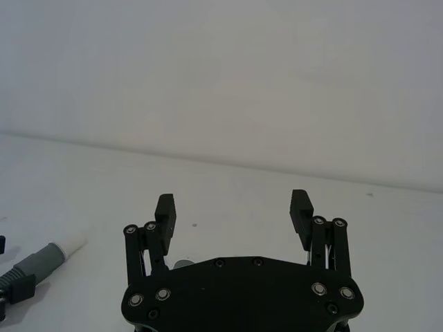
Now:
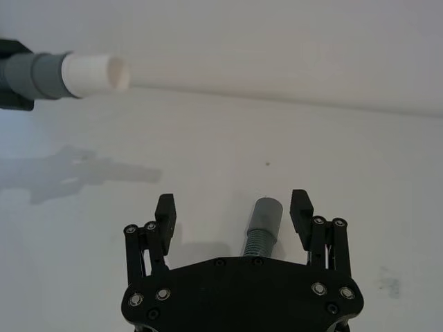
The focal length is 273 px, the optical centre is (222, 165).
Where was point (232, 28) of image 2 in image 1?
[170, 95]
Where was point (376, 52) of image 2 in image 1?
[293, 124]
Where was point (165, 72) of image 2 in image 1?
[106, 129]
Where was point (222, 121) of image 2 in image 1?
[156, 178]
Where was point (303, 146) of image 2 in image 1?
[229, 205]
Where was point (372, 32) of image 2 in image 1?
[287, 107]
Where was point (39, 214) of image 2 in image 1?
out of view
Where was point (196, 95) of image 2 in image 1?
[136, 152]
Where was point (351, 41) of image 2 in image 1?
[272, 114]
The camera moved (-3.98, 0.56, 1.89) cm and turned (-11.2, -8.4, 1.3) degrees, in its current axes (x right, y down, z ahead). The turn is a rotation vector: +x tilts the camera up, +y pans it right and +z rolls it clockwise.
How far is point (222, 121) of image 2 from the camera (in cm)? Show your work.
In image 1: (156, 178)
Lens distortion: small
Without the rotation = (156, 178) rotated by (11.2, 8.4, -1.3) degrees = (197, 126)
Parallax in x = 197 − 222 = -25 px
Pixels from centre = 197 − 222 = -25 px
Depth = (focal length × move right − pixels from centre × move ahead) ÷ parallax = (273 × (-3.98) − (-25) × 1.89) ÷ (-25) = (-1086.54 − (-47.25)) ÷ (-25) = -1039.29 ÷ (-25) = 41.6 cm
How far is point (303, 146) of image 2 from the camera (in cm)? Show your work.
In image 1: (229, 205)
Lens distortion: small
Without the rotation = (229, 205) rotated by (11.2, 8.4, -1.3) degrees = (270, 151)
Parallax in x = 270 − 303 = -33 px
Pixels from centre = 270 − 222 = 48 px
Depth = (focal length × move right − pixels from centre × move ahead) ÷ parallax = (273 × (-3.98) − 48 × 1.89) ÷ (-33) = (-1086.54 − 90.72) ÷ (-33) = -1177.26 ÷ (-33) = 35.7 cm
